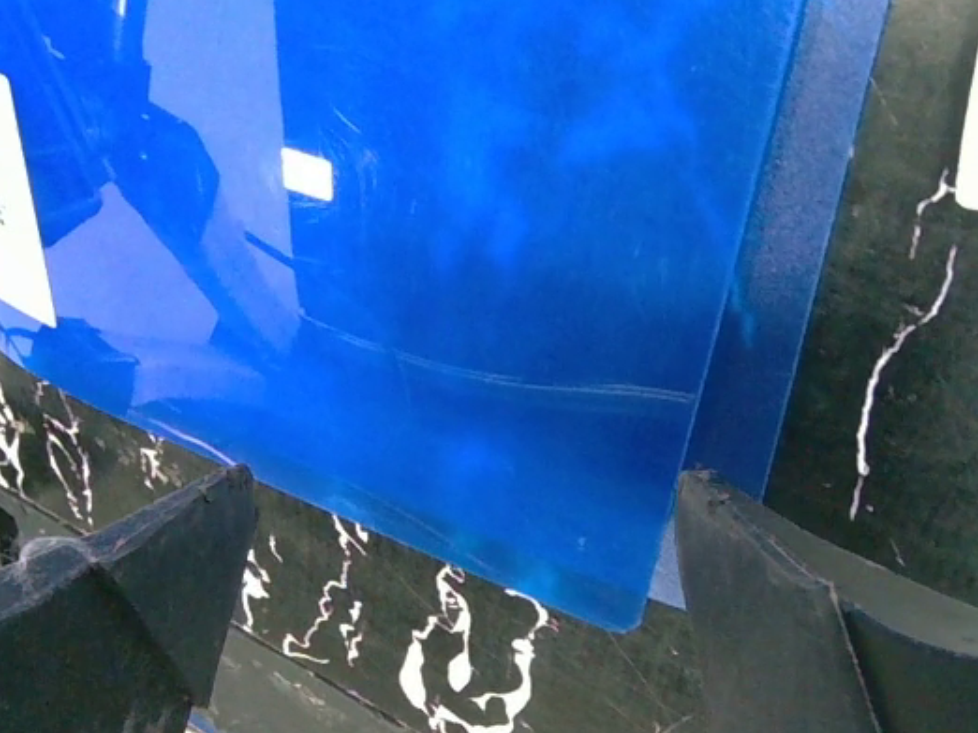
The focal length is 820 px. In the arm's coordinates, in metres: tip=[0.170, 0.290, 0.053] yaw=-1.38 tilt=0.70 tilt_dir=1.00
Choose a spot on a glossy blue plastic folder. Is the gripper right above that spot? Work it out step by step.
Glossy blue plastic folder: pixel (396, 145)
Going straight down, the gripper lands at: (551, 412)
Offset right in the image ≈ -0.037 m
Offset up in the image ≈ 0.055 m
Image right, in the arm's axes = (cos(yaw), sin(yaw)) = (cos(-1.38), sin(-1.38)) = (0.190, -0.982)
Image up, in the arm's axes = (-sin(yaw), cos(yaw)) = (0.982, 0.190)
Move = offset right × image right + offset up × image up = -0.037 × (0.190, -0.982) + 0.055 × (0.982, 0.190) = (0.047, 0.047) m
New position = tip + move = (0.170, 0.290) + (0.047, 0.047) = (0.217, 0.337) m
Length of the move = √(0.047² + 0.047²) = 0.066 m
Lined up (within 0.02 m)? 0.066 ≥ 0.02, so no
